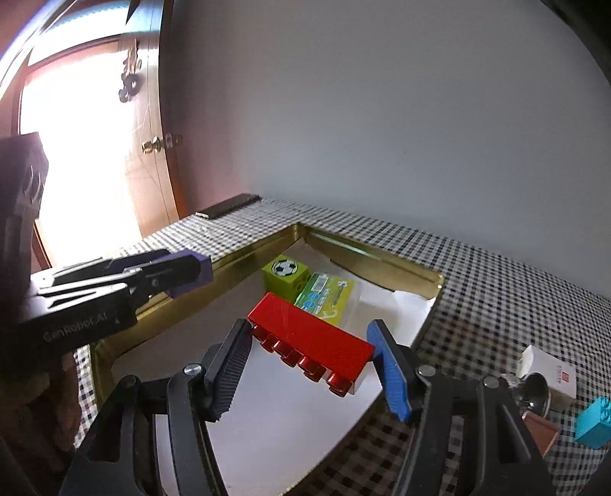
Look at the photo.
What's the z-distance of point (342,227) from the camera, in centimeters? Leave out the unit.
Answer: 41.2
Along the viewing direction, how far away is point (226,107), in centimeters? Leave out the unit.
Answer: 55.2
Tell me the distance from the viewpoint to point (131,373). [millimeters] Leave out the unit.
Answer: 151
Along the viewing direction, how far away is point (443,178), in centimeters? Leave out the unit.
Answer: 33.8
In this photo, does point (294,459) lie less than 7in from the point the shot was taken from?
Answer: yes
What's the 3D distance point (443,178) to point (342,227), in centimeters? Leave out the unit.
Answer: 20.6
